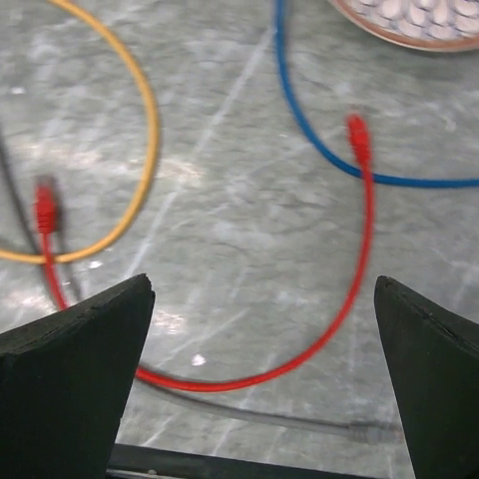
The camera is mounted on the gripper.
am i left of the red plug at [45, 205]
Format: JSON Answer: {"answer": false}
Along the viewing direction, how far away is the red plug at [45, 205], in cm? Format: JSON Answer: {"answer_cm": 28.3}
